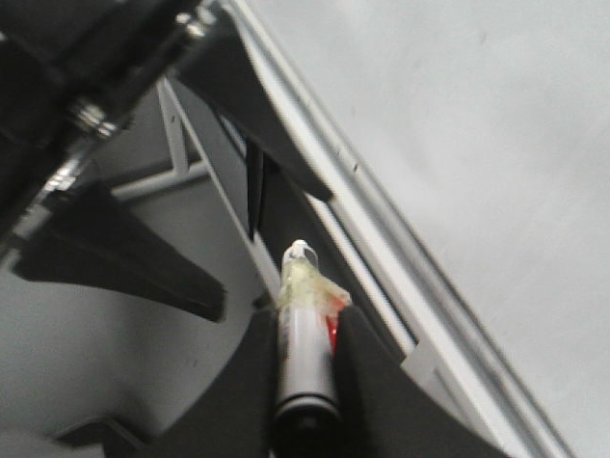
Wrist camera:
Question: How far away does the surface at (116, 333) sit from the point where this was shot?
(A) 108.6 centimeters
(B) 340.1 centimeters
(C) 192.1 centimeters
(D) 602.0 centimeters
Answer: (A)

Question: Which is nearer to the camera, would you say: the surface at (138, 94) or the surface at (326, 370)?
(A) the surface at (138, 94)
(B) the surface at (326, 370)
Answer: (B)

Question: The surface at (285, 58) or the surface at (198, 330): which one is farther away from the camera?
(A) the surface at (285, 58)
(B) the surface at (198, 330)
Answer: (B)

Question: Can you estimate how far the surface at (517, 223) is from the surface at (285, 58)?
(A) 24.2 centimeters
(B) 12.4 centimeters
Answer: (A)

